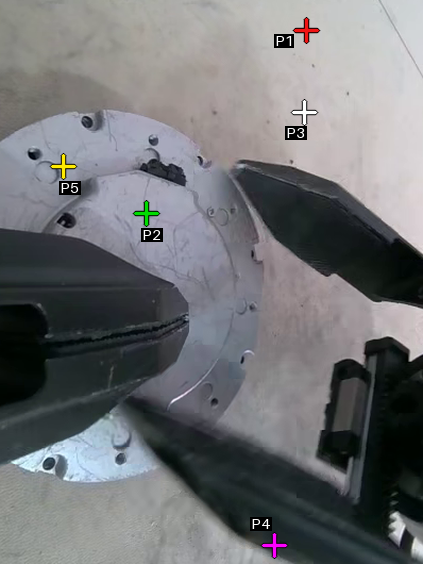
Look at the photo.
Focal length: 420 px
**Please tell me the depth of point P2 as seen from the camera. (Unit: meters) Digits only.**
0.109

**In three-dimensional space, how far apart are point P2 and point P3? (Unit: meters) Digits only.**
0.118

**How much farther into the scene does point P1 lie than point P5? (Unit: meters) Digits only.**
0.096

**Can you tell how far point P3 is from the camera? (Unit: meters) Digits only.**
0.192

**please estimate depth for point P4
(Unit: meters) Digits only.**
0.085

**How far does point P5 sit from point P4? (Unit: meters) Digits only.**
0.093

